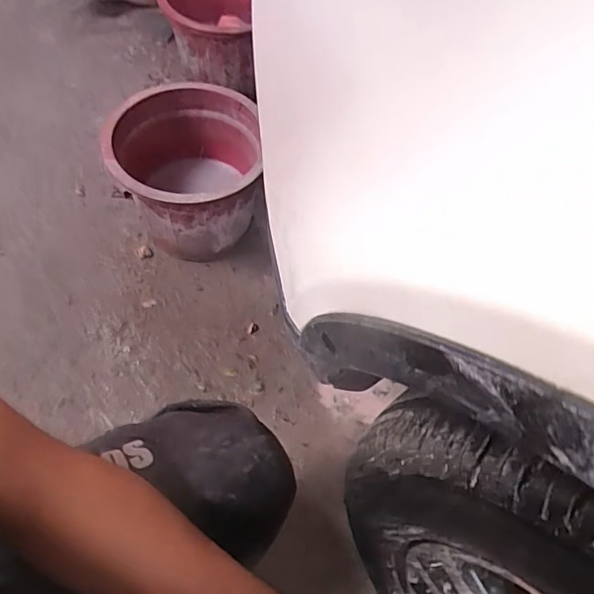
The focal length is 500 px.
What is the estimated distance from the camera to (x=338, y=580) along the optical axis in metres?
0.704

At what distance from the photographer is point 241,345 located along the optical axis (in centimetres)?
87.4

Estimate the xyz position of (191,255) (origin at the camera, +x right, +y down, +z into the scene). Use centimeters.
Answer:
(-19.3, -7.6, 91.1)

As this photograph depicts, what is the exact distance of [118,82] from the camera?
104.6 centimetres

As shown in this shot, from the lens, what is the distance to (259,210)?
1.025m

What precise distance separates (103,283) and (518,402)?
81.4 centimetres

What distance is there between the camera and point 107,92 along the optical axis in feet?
3.354

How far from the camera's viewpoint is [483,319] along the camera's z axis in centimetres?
18.6

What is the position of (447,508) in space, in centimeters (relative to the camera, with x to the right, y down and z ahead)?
(10.2, 14.3, 33.8)

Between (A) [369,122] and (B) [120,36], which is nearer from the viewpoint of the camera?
(A) [369,122]

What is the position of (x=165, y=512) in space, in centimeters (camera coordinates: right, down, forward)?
(-10.1, 16.5, 38.2)

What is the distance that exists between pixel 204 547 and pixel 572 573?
0.250 meters

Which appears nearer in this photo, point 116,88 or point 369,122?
point 369,122

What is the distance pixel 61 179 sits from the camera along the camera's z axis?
934 mm

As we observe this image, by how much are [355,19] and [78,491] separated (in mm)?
424

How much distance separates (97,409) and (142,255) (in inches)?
11.20

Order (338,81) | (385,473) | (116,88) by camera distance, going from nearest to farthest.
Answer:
(385,473)
(338,81)
(116,88)

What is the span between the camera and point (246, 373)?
0.855m

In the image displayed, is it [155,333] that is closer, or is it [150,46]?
[155,333]

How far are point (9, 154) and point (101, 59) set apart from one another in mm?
313

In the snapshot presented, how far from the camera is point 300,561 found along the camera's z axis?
694 millimetres

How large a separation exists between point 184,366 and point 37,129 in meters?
0.545

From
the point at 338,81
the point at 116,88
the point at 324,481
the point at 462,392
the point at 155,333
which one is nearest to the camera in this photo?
the point at 462,392
